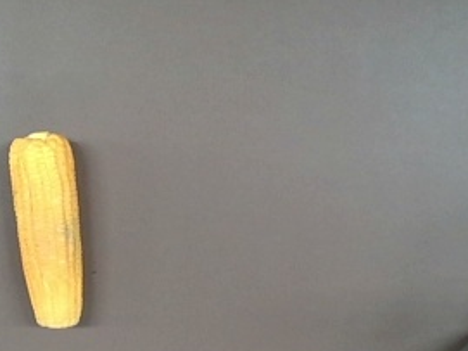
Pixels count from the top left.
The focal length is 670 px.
### Quick one: is the corn under 8 cm wide? True or false?
True

### How long is the corn in actual size? Reply in plain English.
The actual length of the corn is close to 15.5 cm.

### Tell me the distance from the viewpoint to the corn. Reply in plain English.
The corn lies at roughly 50.6 cm from the camera.

